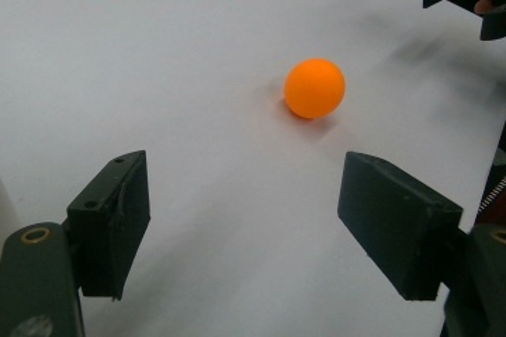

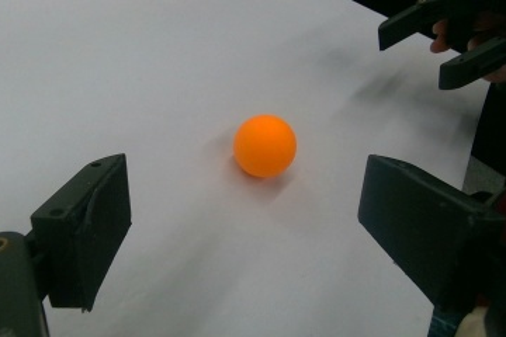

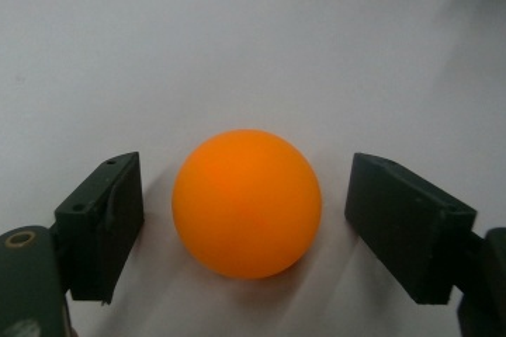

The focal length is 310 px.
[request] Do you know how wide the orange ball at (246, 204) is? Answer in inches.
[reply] around 1.5 inches
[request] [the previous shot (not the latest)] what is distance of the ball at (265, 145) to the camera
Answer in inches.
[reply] around 7.2 inches
